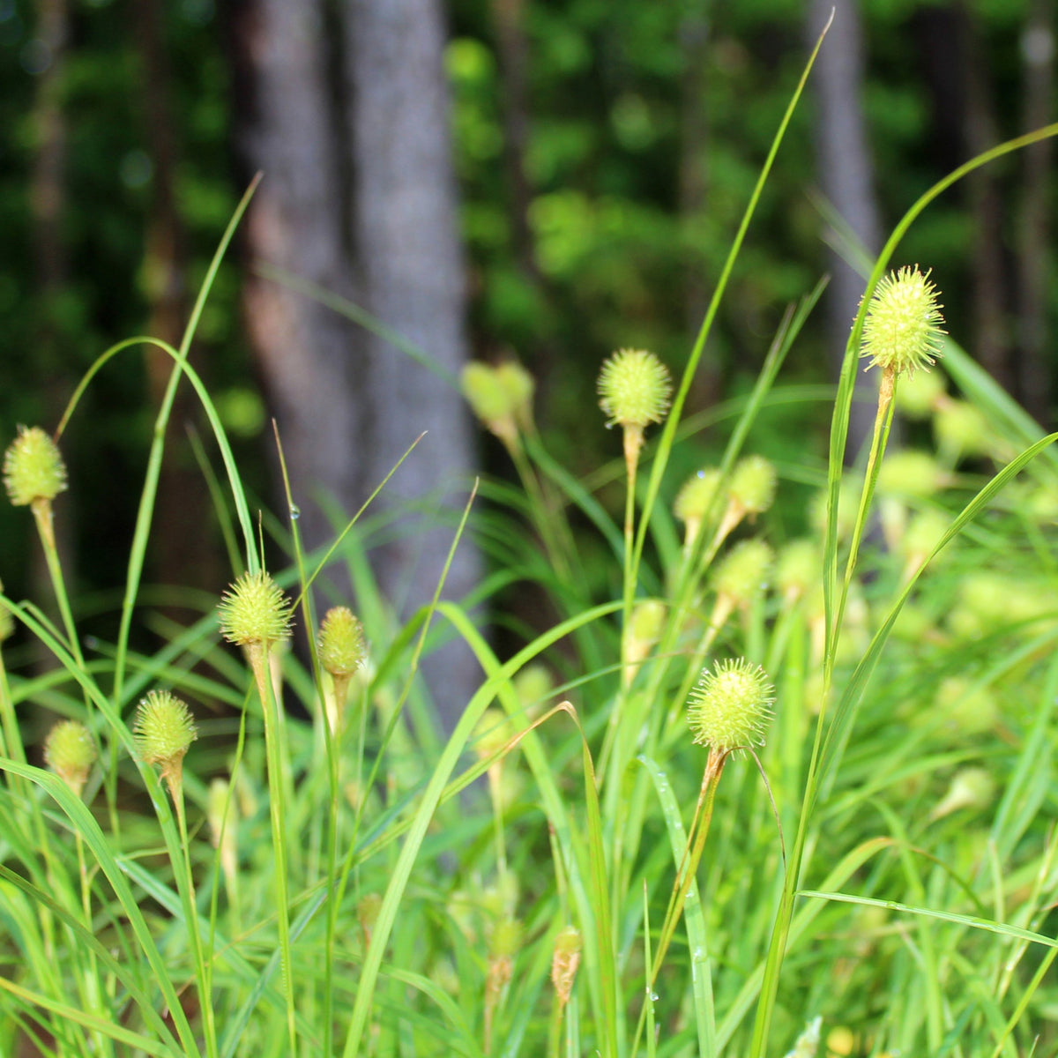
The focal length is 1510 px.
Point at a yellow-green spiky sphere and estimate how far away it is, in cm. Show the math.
Position in the image: (903, 323)
Opposite edges: (896, 372), (911, 268)
Size in the image = √((911 - 896)² + (372 - 268)²) = 105 px
Real size ≈ 2.2 cm
Depth = focal length · real size / size in the image = 1510 · 2.2 / 105 = 31.6 cm
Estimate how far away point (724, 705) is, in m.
0.324
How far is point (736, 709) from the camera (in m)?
0.323
